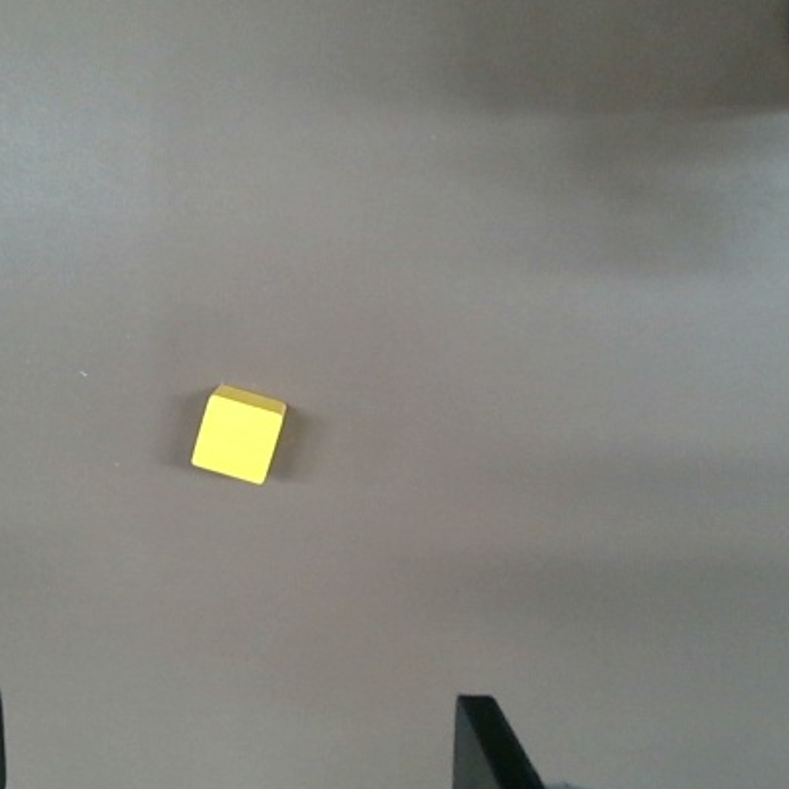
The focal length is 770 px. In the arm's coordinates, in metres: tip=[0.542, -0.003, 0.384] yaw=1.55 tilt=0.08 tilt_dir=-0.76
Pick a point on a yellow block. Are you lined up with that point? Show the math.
Yellow block: pixel (239, 430)
Going straight down, the gripper lands at: (296, 422)
Gap right in the image ≈ -0.035 m
Gap up in the image ≈ 0.003 m
Image right, in the arm's axes = (cos(yaw), sin(yaw)) = (cos(1.55), sin(1.55)) = (0.021, 1.000)
Image up, in the arm's axes = (-sin(yaw), cos(yaw)) = (-1.000, 0.021)
Move = gap right * image right + gap up * image up = -0.035 * (0.021, 1.000) + 0.003 * (-1.000, 0.021) = (-0.004, -0.035) m
Goal = tip + move = (0.542, -0.003) + (-0.004, -0.035) = (0.538, -0.038) m
Distance to move = sqrt((-0.004)^2 + (-0.035)^2) = 0.035 m
Lined up (within 0.02 m)? 0.035 >= 0.02, so no
